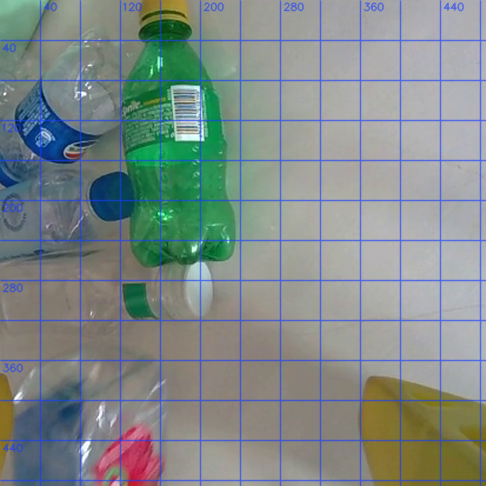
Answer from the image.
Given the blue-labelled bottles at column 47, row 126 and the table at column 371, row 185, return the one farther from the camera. The blue-labelled bottles
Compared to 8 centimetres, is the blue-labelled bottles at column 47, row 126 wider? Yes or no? No
